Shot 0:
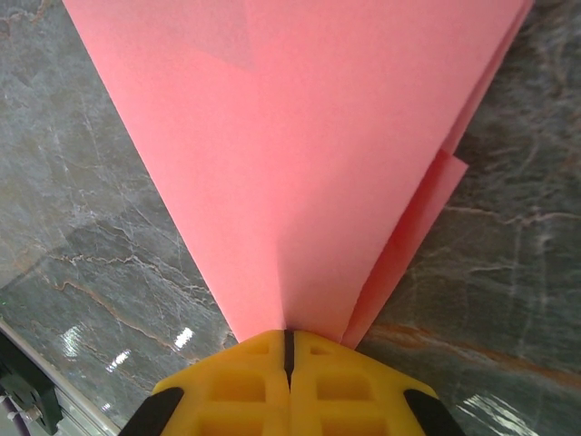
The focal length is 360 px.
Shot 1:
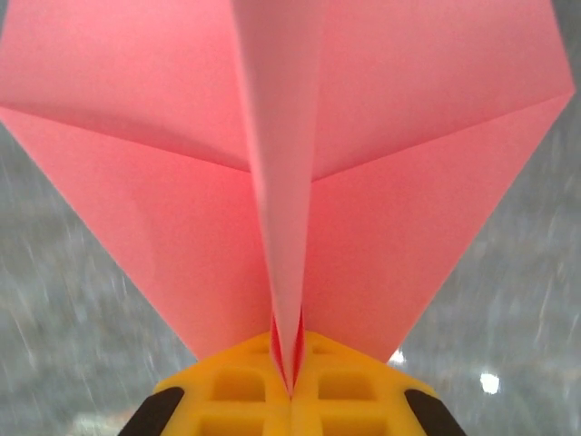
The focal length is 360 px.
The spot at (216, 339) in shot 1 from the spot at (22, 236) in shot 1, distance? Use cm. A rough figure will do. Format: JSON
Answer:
{"answer_cm": 13}
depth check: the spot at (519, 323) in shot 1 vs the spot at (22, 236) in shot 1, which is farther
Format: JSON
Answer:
{"answer": "spot at (22, 236) in shot 1"}
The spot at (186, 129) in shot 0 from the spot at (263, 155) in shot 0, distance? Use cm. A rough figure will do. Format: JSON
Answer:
{"answer_cm": 2}
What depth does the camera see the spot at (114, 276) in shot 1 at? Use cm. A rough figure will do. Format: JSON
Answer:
{"answer_cm": 16}
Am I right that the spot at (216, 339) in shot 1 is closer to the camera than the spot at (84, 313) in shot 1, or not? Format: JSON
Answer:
{"answer": true}
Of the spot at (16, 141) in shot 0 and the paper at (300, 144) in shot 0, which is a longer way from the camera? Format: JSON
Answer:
{"answer": "spot at (16, 141) in shot 0"}
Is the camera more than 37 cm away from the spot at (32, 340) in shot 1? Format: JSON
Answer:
{"answer": false}
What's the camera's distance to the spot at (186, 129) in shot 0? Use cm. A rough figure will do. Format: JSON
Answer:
{"answer_cm": 8}
